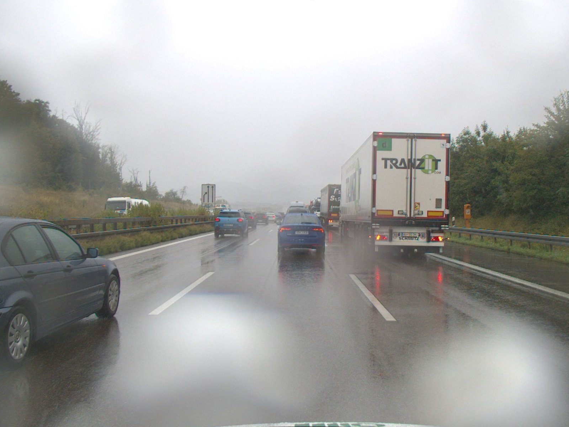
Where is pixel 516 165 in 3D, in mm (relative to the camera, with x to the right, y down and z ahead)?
(14480, -2854, 35179)

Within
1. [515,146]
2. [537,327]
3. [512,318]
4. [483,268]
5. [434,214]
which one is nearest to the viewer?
[537,327]

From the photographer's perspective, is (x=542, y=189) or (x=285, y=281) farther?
(x=542, y=189)

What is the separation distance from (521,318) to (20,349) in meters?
6.61

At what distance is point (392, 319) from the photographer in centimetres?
815

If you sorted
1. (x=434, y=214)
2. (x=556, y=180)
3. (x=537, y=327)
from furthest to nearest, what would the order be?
(x=556, y=180) > (x=434, y=214) > (x=537, y=327)

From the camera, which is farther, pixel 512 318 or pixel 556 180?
pixel 556 180

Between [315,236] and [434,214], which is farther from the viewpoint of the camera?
[315,236]

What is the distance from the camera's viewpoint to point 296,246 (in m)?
20.3

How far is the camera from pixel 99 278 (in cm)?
758

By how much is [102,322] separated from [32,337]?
2196 mm

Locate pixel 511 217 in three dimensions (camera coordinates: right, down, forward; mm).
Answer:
(14258, 276, 35557)

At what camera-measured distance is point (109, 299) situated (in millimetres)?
8122

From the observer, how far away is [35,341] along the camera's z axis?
5.89 metres

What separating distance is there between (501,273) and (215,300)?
4059 cm

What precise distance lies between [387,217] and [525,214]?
1840cm

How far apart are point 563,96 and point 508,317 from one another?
27.5m

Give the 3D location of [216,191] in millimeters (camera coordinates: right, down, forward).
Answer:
(-6254, -1951, 53114)

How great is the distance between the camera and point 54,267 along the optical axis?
20.8 feet

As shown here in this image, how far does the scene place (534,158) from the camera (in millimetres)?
31010

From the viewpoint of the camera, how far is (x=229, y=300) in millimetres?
53098

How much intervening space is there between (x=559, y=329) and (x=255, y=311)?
4319 millimetres

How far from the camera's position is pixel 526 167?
100 ft
